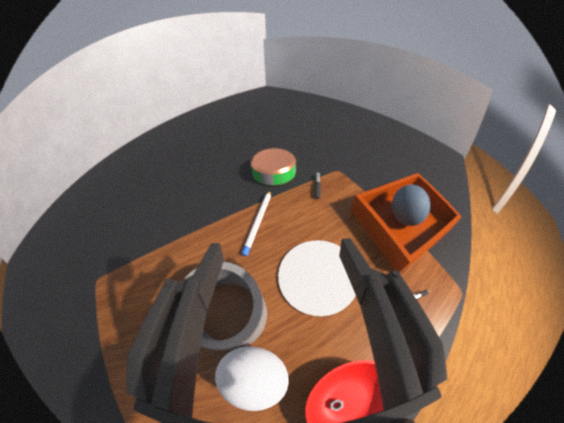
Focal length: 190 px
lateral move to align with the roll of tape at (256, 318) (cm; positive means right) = -2.3
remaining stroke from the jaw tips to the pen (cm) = 13.3
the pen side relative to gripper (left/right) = left
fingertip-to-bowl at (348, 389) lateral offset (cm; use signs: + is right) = 6.9
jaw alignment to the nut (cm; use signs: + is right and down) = 5.1, 14.4
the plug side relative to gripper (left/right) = right
